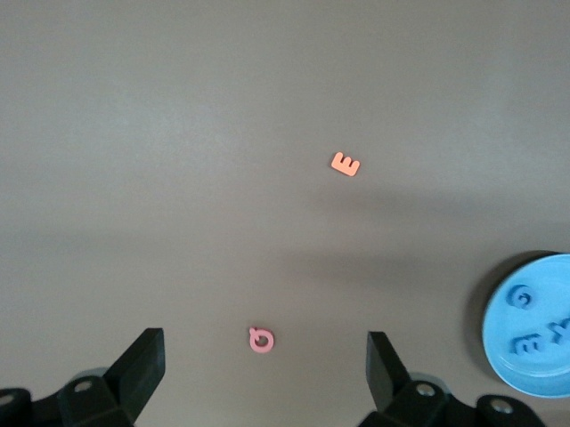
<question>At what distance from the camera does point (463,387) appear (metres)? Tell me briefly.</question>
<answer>0.48 metres or so.</answer>
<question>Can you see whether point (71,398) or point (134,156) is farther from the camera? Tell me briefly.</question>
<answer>That would be point (134,156).</answer>
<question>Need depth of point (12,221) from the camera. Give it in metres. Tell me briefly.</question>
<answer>0.44 metres, roughly.</answer>
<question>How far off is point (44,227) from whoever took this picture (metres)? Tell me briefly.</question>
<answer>Looks like 0.44 metres.</answer>
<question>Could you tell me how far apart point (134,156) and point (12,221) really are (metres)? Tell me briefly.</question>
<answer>Roughly 0.18 metres in a straight line.</answer>
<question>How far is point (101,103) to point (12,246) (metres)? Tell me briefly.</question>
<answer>My estimate is 0.22 metres.</answer>
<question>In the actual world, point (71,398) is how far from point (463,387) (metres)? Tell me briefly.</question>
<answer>approx 0.52 metres</answer>
